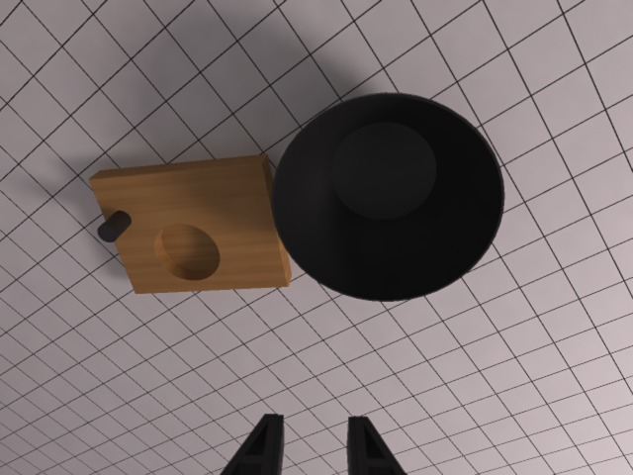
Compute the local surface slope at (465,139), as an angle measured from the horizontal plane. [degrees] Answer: 64
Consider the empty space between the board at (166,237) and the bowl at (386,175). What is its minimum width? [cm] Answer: 2.3
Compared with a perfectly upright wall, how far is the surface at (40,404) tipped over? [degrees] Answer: 90
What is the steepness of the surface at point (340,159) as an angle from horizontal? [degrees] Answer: 0
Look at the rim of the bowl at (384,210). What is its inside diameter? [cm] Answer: 9.6
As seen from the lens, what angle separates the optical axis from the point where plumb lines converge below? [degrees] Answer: 31
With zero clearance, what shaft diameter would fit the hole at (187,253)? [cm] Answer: 3.9
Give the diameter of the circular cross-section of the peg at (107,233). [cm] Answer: 1.1
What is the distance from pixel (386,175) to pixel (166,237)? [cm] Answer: 13.4
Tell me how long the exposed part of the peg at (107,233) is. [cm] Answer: 1.7
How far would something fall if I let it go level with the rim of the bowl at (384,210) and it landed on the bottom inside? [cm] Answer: 4.1
